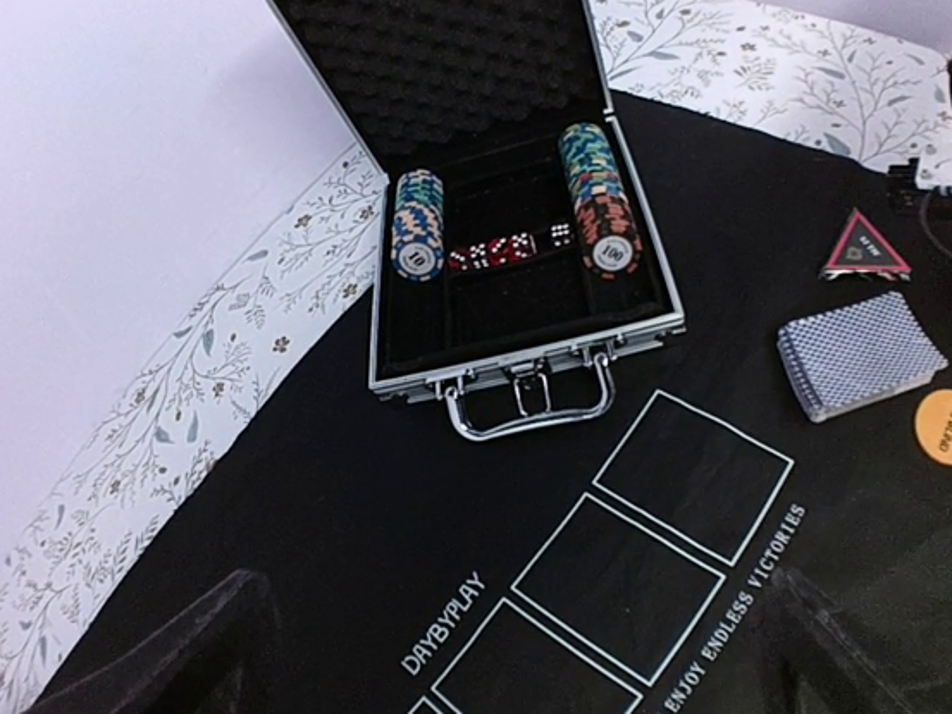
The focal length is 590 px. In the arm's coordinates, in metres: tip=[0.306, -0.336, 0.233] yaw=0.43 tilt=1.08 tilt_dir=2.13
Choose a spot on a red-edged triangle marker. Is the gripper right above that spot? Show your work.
Red-edged triangle marker: pixel (859, 253)
Going straight down, the gripper lands at: (621, 654)
Error right in the picture ≈ 0.189 m
Error up in the picture ≈ 0.225 m
Picture right, in the arm's axes = (cos(yaw), sin(yaw)) = (cos(0.43), sin(0.43)) = (0.909, 0.417)
Picture up, in the arm's axes = (-sin(yaw), cos(yaw)) = (-0.417, 0.909)
Move = error right × picture right + error up × picture up = 0.189 × (0.909, 0.417) + 0.225 × (-0.417, 0.909) = (0.078, 0.283) m
Goal = tip + move = (0.306, -0.336) + (0.078, 0.283) = (0.384, -0.053) m
Length of the move = √(0.078² + 0.283²) = 0.294 m
Lined up (within 0.02 m)? 0.294 ≥ 0.02, so no
